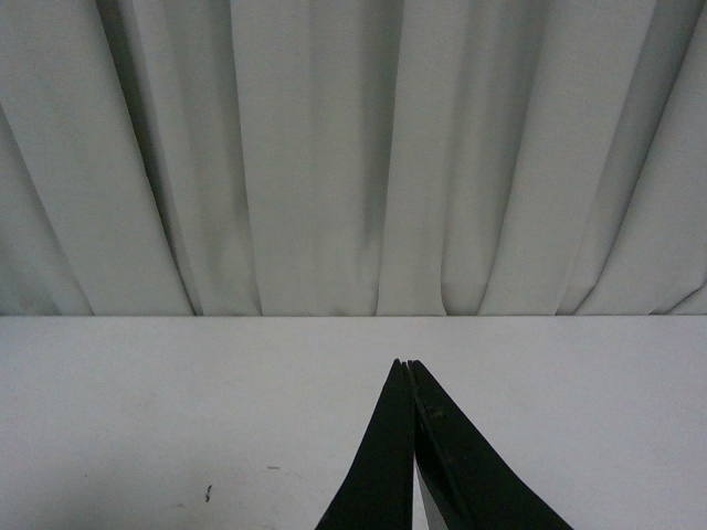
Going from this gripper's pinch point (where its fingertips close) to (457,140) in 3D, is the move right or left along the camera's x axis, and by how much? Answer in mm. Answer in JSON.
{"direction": "right", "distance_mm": 88}

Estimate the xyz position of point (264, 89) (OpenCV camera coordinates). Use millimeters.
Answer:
(-77, -156, 378)

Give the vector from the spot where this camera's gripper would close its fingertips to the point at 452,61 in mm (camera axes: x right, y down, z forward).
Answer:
(71, -191, 252)

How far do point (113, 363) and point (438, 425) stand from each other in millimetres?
513

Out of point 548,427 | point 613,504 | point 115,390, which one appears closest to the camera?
point 613,504

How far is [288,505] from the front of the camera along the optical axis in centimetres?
34.8

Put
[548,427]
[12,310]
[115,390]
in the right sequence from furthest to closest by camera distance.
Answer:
[12,310], [115,390], [548,427]

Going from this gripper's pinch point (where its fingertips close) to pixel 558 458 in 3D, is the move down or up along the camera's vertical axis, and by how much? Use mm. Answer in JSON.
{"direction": "down", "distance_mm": 143}

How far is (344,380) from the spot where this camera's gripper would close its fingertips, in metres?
0.38

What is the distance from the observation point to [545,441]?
39.7 cm

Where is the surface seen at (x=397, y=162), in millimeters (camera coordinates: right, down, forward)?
(40, -99, 405)

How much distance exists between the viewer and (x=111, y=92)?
0.40 meters

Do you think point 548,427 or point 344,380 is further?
point 344,380

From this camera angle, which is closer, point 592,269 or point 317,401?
point 317,401

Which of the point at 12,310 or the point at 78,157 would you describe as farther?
the point at 12,310

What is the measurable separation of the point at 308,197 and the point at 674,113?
339 millimetres

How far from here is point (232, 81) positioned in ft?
1.32

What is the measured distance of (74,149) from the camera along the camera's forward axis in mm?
425

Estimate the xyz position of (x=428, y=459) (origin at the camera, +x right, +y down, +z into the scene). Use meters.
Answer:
(0.013, 0.034, 0.077)

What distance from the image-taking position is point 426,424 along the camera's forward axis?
7.6cm

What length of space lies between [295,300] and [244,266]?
0.07m

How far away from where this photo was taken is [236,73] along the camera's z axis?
1.228 ft

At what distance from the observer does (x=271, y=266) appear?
0.50 meters

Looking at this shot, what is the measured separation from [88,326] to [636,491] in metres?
0.61

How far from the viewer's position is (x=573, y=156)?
39.6 cm

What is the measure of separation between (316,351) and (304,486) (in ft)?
0.55

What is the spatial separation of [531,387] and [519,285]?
0.12 metres
